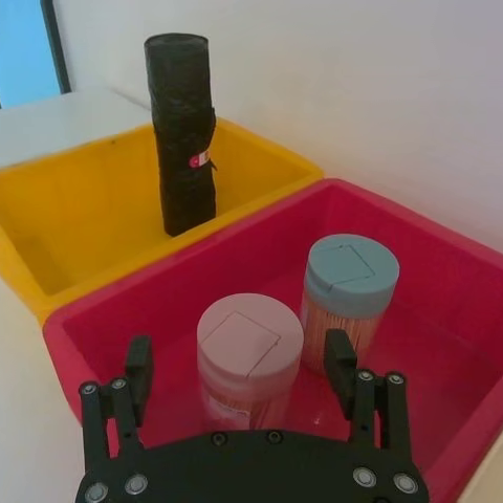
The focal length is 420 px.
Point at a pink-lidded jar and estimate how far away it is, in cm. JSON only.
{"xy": [249, 355], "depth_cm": 18.4}
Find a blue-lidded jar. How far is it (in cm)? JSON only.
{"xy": [350, 290], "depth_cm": 21.6}
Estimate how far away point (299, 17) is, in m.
0.37
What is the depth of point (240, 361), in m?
0.18
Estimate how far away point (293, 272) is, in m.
0.34
